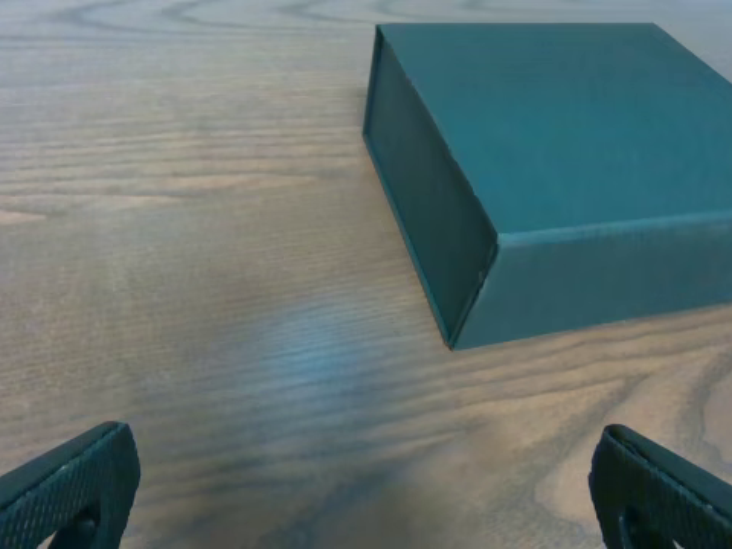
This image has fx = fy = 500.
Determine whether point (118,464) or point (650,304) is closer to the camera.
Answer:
In this photo, of point (118,464) and point (650,304), the one closer to the camera is point (118,464).
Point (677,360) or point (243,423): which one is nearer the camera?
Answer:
Of the two, point (677,360) and point (243,423), the one nearest the camera is point (243,423).
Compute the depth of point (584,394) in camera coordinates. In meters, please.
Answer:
The camera sees point (584,394) at a depth of 0.247 m.
